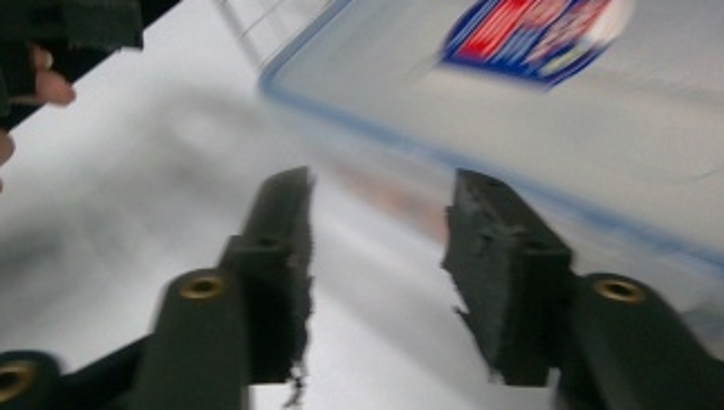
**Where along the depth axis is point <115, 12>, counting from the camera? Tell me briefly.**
About 226 mm from the camera.

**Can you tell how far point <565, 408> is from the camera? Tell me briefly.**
Roughly 73 mm from the viewpoint.

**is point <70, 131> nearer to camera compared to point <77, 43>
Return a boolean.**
False

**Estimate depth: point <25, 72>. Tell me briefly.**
Looks like 232 mm.

